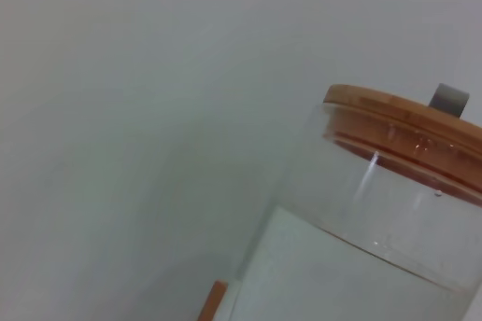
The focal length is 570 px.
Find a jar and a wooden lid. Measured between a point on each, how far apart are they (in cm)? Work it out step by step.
Jar: pixel (352, 294), depth ~ 34.8 cm
Wooden lid: pixel (418, 141), depth ~ 32.8 cm
Difference in the image plane ~ 9.7 cm
Depth difference = 34.8 - 32.8 = 2.0 cm
Distance = sqrt(difference in the image plane**2 + depth difference**2) = sqrt(9.7**2 + 2.0**2) = 9.9 cm
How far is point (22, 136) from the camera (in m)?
0.424
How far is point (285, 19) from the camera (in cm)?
48.0
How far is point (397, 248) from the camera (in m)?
0.340
